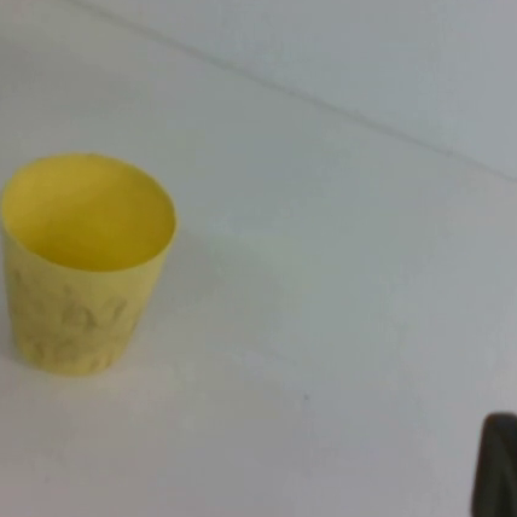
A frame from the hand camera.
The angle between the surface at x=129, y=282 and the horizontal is 84°.
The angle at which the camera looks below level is 42°.
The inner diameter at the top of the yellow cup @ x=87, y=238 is 7.3 cm.
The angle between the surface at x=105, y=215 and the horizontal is 84°.
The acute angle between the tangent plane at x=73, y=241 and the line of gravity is 8°.
